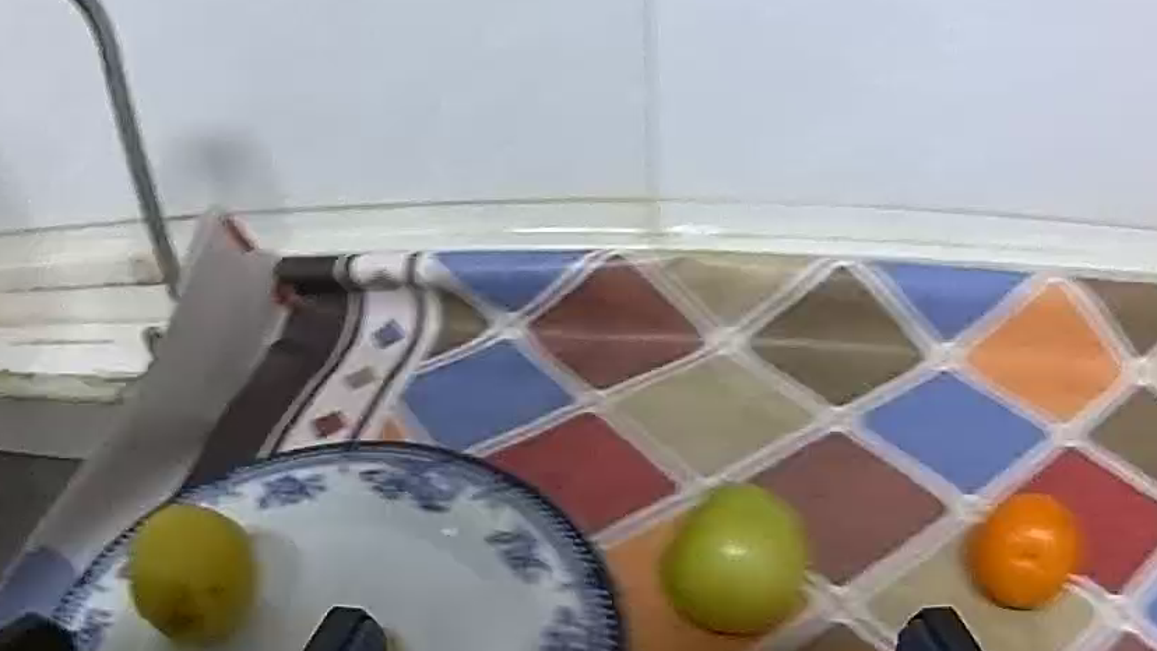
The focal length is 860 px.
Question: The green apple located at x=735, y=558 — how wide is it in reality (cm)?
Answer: 4.8 cm

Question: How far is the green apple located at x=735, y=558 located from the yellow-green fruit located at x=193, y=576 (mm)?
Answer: 178 mm

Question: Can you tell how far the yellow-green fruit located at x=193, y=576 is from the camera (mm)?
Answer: 255 mm

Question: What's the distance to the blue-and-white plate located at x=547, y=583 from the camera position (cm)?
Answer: 29.1 cm

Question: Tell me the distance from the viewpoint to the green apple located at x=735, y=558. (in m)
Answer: 0.263 m

